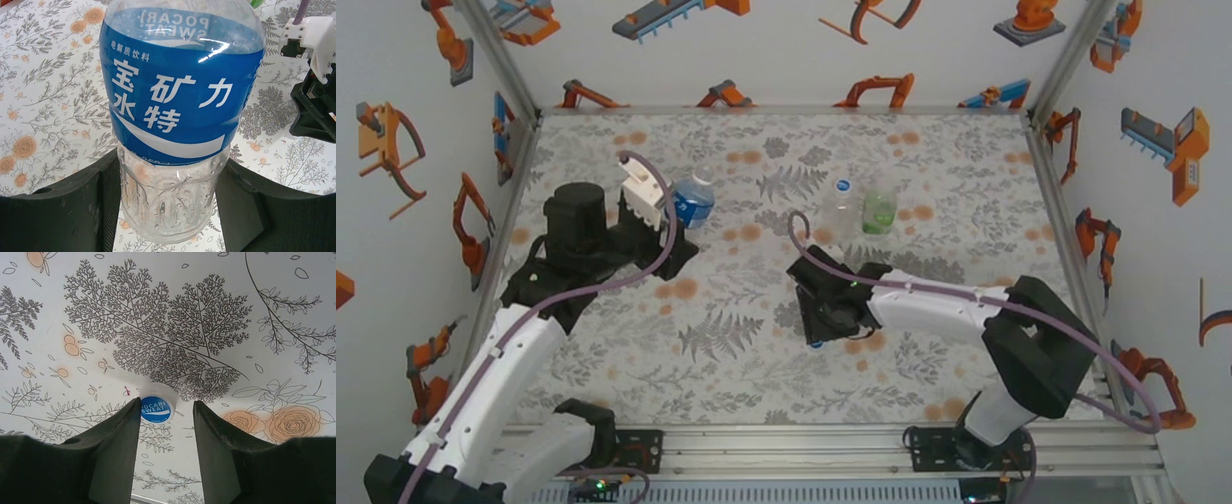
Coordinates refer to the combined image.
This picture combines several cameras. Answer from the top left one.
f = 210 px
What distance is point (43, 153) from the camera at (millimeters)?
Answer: 357 mm
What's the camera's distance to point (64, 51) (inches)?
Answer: 16.0 in
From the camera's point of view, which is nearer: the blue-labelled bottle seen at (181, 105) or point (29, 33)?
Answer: the blue-labelled bottle seen at (181, 105)
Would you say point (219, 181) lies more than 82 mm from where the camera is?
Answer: yes
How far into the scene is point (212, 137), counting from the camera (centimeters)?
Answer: 7.9 cm
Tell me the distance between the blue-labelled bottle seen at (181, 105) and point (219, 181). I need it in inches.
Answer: 2.9 in
